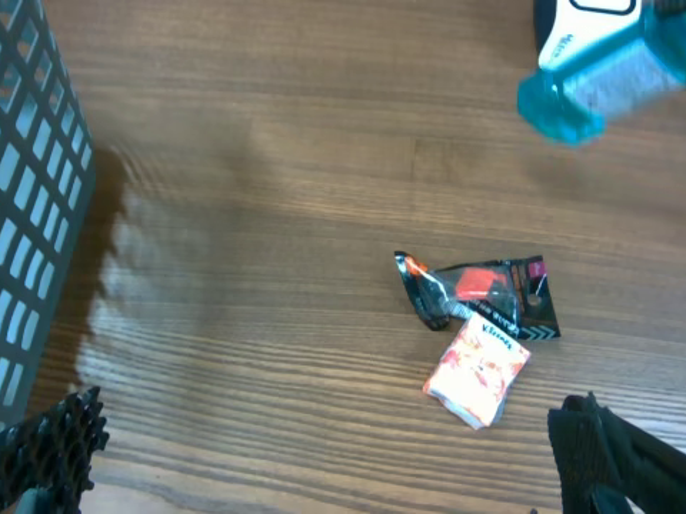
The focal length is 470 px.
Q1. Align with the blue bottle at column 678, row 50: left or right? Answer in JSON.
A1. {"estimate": "right"}

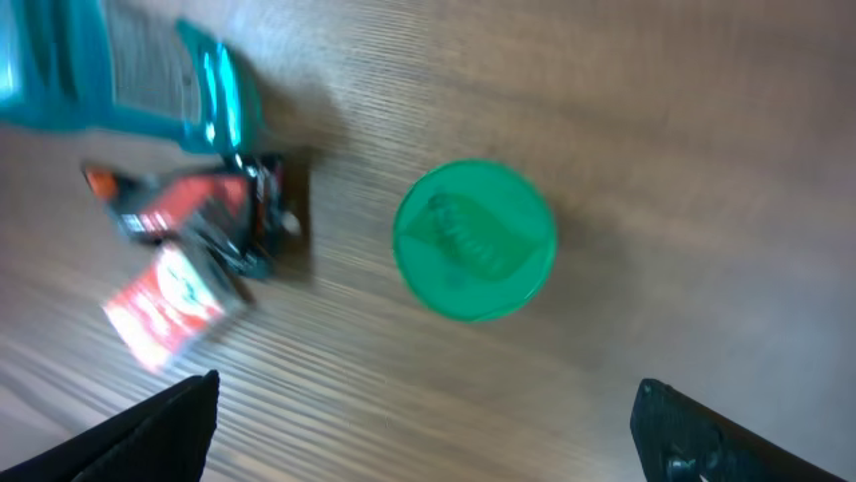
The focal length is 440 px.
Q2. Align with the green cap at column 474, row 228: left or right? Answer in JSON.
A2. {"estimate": "right"}

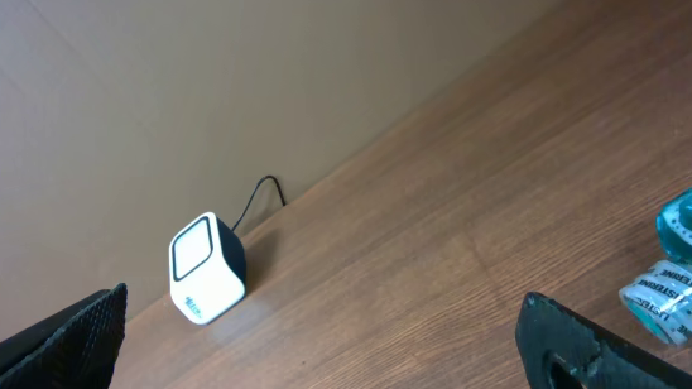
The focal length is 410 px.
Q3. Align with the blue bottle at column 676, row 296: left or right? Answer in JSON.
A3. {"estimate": "right"}

